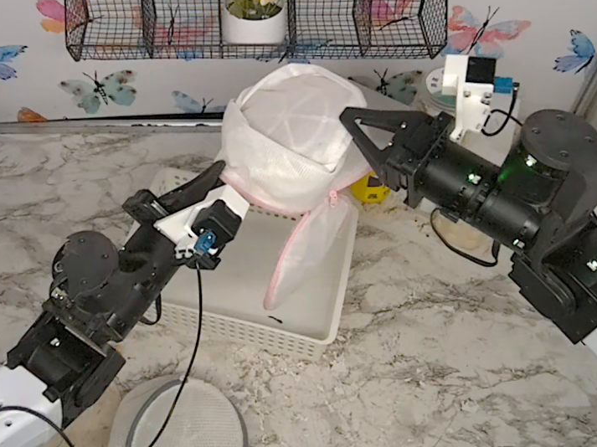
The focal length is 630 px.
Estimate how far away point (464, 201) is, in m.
0.542
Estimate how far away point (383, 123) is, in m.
0.599
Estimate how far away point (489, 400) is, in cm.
90.0
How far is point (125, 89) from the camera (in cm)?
122.9
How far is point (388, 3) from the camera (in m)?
1.028
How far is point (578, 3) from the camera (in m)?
1.047
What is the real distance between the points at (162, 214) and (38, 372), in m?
0.177
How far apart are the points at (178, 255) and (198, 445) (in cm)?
33.3
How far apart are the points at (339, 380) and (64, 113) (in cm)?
75.0
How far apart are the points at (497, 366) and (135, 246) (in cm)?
61.6
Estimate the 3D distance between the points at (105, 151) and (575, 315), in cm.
89.9
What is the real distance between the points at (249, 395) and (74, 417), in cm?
39.1
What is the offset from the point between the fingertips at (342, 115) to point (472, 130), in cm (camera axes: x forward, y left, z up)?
-3.3, -11.4, -1.8
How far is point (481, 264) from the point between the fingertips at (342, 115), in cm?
18.9
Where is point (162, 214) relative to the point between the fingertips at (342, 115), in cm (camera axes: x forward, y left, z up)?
-1.1, 17.4, -9.6
